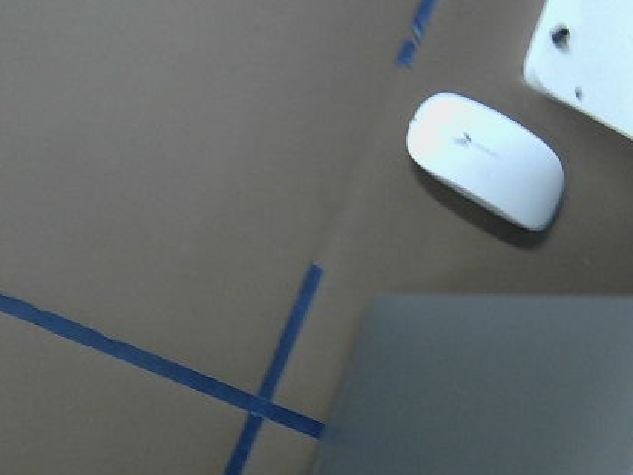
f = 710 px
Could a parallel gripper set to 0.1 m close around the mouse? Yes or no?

Yes

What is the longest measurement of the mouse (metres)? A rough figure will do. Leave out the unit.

0.11

